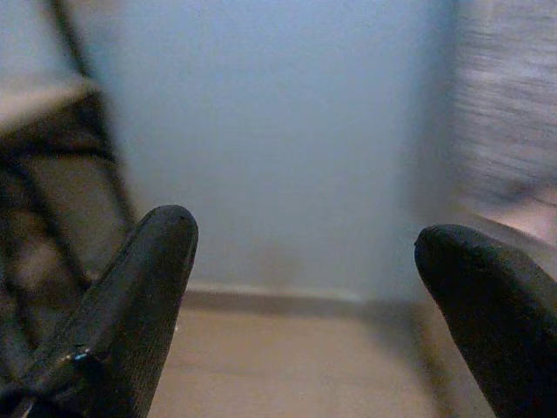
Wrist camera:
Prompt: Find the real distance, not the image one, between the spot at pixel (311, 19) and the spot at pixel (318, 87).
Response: It's about 109 mm.

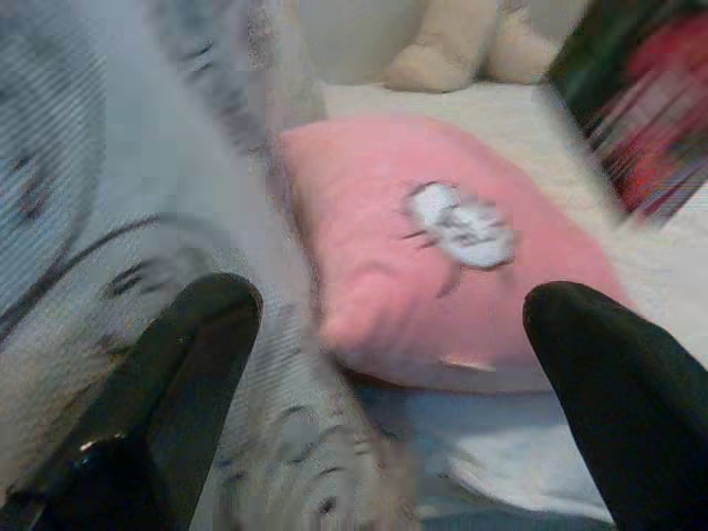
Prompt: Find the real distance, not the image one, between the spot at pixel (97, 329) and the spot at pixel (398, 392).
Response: It's about 276 mm.

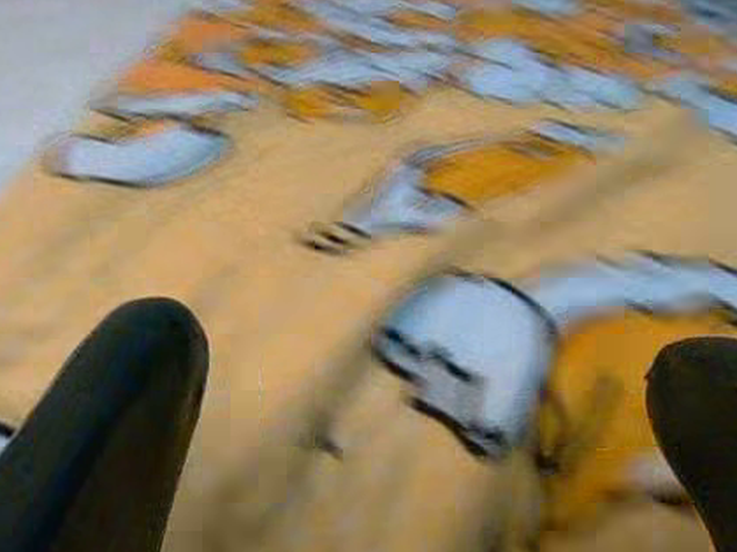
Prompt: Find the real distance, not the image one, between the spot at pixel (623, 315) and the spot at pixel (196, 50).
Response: It's about 611 mm.

